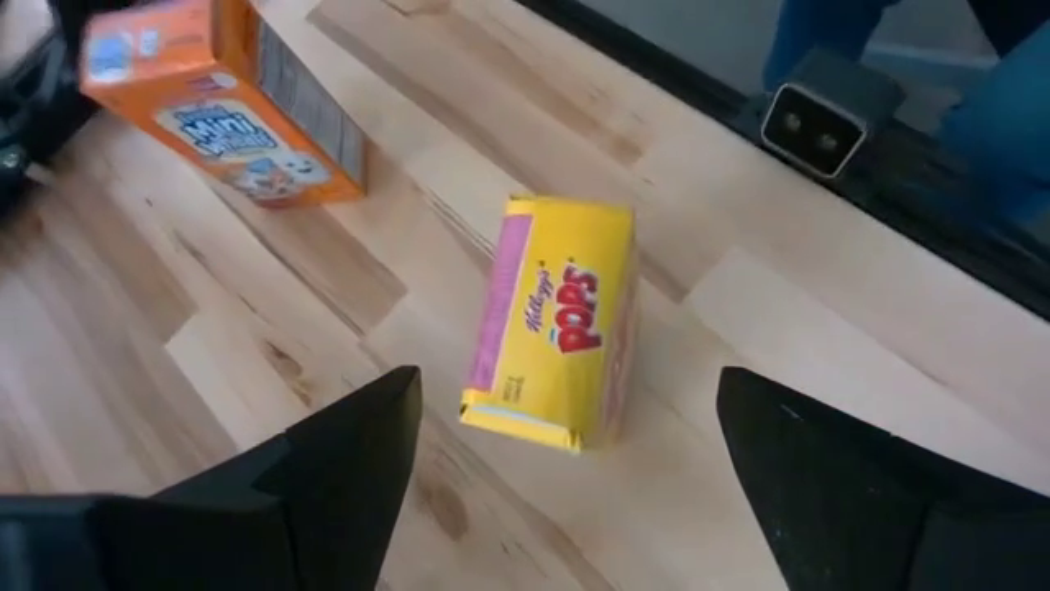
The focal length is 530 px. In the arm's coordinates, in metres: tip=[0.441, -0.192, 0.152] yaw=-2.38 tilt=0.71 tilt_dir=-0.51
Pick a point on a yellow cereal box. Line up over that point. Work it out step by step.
Yellow cereal box: at (552, 319)
Spot straight below the gripper: (605, 416)
Offset right in the picture ≈ -0.012 m
Offset up in the picture ≈ 0.027 m
Picture right, in the arm's axes = (cos(yaw), sin(yaw)) = (cos(-2.38), sin(-2.38)) = (-0.724, -0.690)
Picture up, in the arm's axes = (-sin(yaw), cos(yaw)) = (0.690, -0.724)
Move = offset right × picture right + offset up × picture up = -0.012 × (-0.724, -0.690) + 0.027 × (0.690, -0.724) = (0.027, -0.011) m
New position = tip + move = (0.441, -0.192) + (0.027, -0.011) = (0.468, -0.203) m
Distance to move = √(0.027² + (-0.011)²) = 0.029 m
Lined up before moving (within 0.02 m)? 0.029 ≥ 0.02, so no
